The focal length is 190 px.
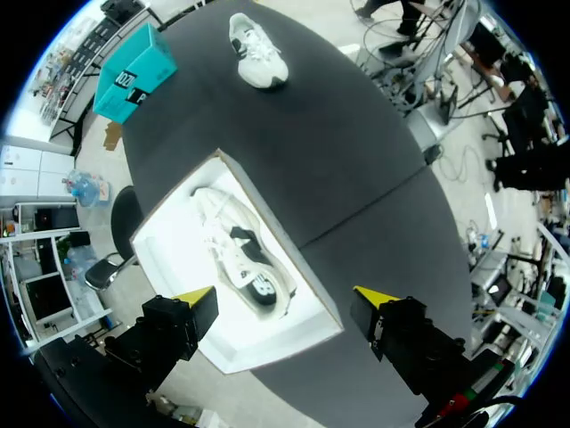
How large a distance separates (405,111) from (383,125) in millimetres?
905

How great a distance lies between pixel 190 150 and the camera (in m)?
0.40

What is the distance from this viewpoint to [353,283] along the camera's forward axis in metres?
0.37

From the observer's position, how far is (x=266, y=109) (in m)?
0.38

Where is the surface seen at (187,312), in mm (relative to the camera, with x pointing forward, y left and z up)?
(73, 47, -45)

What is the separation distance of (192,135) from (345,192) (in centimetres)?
38.3

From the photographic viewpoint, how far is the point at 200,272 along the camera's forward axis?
1.277 ft

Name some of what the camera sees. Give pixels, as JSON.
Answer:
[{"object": "white shoebox", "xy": [268, 227]}]

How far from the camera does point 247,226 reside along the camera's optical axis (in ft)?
1.12

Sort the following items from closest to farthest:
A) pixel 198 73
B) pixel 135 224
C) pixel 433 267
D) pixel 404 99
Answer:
pixel 433 267 < pixel 198 73 < pixel 135 224 < pixel 404 99

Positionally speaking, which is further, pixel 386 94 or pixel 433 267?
pixel 386 94

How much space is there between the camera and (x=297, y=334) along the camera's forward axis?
1.105 feet

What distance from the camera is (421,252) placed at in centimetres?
35.4

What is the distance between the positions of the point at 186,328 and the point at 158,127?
22.01 inches

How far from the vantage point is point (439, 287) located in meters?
0.35

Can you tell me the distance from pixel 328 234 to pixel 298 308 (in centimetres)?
17.3

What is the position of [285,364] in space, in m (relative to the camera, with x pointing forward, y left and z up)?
(0.390, 0.001, -0.385)
